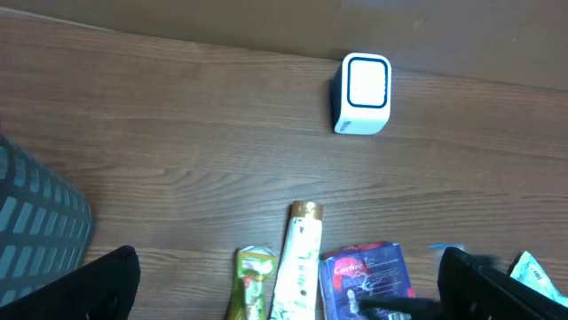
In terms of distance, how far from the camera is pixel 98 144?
0.458m

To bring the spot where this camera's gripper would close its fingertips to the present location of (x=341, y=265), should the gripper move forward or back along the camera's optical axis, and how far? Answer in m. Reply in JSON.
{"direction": "forward", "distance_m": 0.311}

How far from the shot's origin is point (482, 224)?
0.527 meters

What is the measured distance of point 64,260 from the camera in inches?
13.83

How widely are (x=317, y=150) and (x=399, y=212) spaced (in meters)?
0.182

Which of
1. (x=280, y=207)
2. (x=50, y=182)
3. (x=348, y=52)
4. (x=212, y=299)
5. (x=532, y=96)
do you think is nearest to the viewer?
(x=50, y=182)

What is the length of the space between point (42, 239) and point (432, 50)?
67.1 cm

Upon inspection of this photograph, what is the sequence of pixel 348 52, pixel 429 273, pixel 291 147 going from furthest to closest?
1. pixel 348 52
2. pixel 291 147
3. pixel 429 273

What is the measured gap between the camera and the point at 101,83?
49.1 cm

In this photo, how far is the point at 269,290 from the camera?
0.432 metres

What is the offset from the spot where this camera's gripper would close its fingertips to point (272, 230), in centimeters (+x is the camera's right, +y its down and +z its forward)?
(-1.9, 7.7, 36.6)

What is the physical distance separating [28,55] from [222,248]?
0.464m

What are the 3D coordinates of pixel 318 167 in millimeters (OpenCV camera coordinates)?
(57, 12, 508)

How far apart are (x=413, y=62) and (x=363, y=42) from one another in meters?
0.127

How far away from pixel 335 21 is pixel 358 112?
168 millimetres

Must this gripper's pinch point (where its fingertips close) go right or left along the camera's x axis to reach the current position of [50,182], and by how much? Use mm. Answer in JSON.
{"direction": "left", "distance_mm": 252}

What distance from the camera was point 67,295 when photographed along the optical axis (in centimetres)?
6.3

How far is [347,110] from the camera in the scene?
483 millimetres

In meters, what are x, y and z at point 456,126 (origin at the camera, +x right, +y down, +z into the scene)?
(0.351, -0.070, 0.587)

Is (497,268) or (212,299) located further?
(497,268)

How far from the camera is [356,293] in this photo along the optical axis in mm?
395

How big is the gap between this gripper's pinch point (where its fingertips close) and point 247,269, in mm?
350

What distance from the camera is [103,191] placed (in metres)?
0.437

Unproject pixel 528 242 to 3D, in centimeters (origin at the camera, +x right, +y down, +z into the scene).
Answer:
(45.3, 15.1, 53.2)

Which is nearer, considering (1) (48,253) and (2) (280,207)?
(1) (48,253)

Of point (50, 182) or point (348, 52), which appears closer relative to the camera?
point (50, 182)

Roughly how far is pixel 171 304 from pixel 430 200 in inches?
18.21
